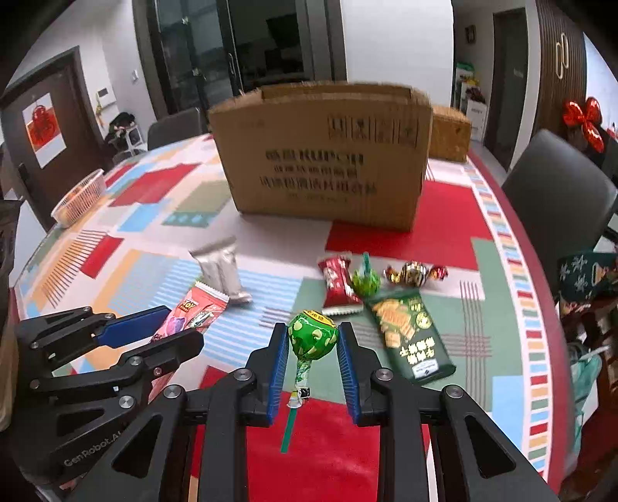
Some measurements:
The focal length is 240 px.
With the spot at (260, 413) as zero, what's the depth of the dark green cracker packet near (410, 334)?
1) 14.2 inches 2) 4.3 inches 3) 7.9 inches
2)
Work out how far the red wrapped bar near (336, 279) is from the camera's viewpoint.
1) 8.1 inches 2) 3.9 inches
1)
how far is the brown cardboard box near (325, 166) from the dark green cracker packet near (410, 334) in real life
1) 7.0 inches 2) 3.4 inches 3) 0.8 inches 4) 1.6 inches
1)
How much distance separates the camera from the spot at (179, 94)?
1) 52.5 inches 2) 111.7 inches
1)
